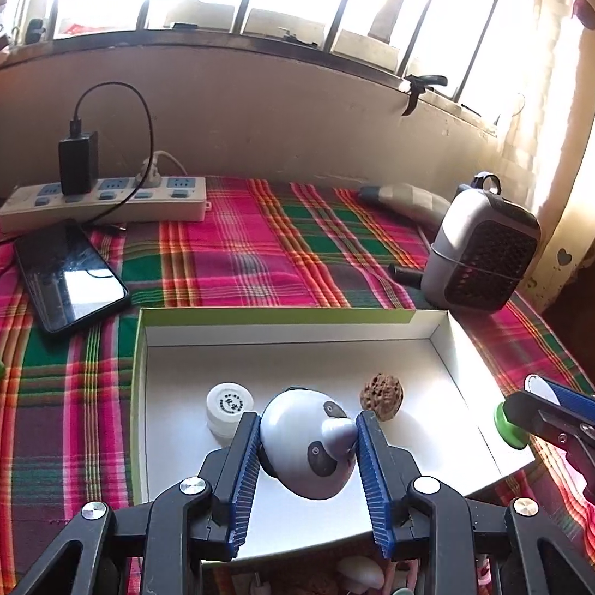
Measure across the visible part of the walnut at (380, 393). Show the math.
Actual size ~ 2.8 cm
Edges: (365, 383), (400, 408)
Size in the image = sqrt((400 - 365)**2 + (408 - 383)**2) = 43 px
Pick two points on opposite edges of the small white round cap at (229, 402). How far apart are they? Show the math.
Actual size ~ 3.1 cm
Edges: (210, 430), (241, 385)
Size in the image = sqrt((241 - 210)**2 + (430 - 385)**2) = 55 px
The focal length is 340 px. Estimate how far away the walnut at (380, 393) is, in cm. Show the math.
Depth = focal length * actual size / size in the image = 340 * 2.8 / 43 = 22.1 cm
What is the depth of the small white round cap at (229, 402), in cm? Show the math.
Depth = focal length * actual size / size in the image = 340 * 3.1 / 55 = 19.2 cm
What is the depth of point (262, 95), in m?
0.40
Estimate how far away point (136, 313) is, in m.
0.23
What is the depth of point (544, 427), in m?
0.13
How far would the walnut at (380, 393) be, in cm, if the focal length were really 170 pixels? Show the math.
Depth = focal length * actual size / size in the image = 170 * 2.8 / 43 = 11.1 cm
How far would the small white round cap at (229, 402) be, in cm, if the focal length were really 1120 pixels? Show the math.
Depth = focal length * actual size / size in the image = 1120 * 3.1 / 55 = 63.1 cm
